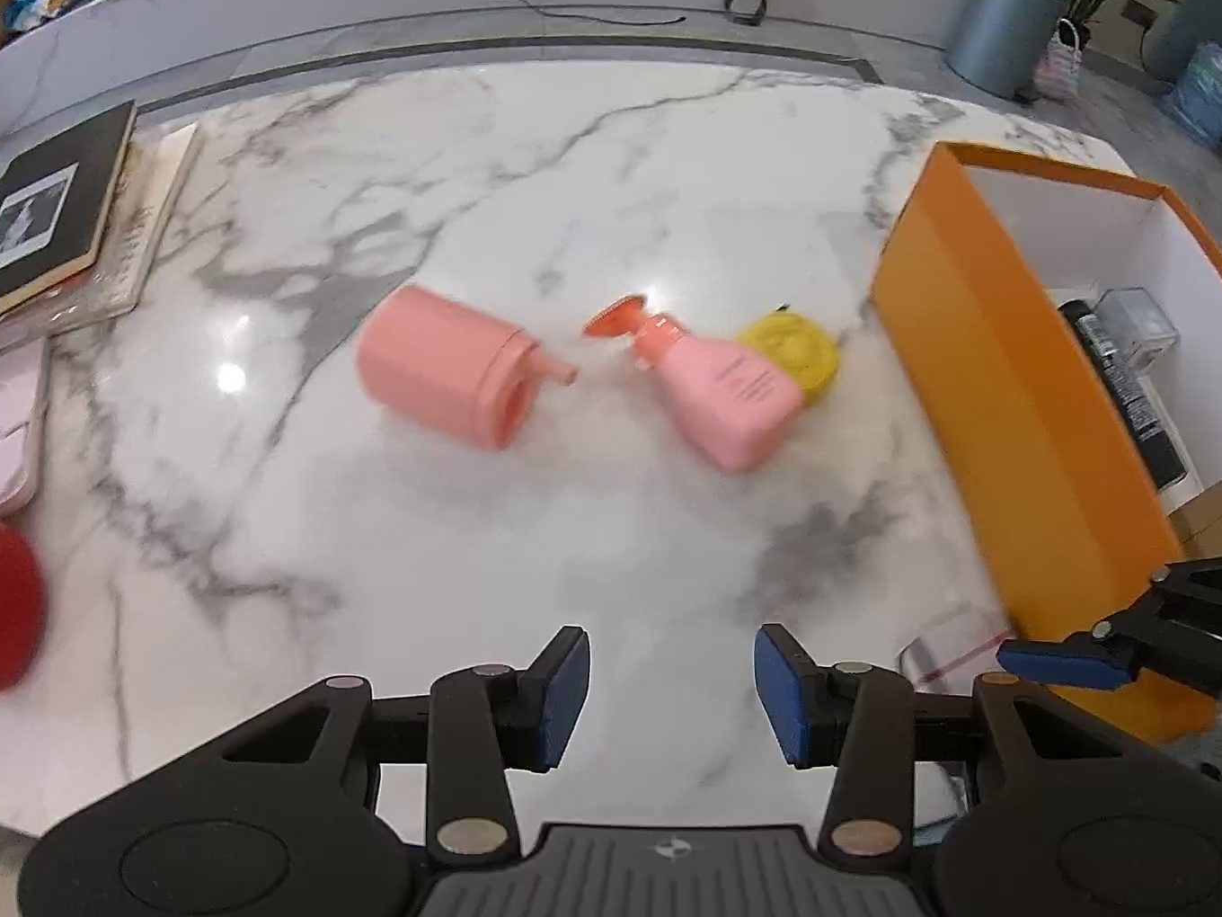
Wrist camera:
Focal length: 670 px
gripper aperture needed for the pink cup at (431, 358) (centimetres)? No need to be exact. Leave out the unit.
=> 5
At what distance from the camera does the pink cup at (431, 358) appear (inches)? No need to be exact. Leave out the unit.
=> 11
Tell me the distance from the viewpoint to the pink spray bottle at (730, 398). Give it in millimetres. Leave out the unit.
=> 286
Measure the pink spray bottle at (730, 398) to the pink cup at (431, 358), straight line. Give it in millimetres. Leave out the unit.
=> 129
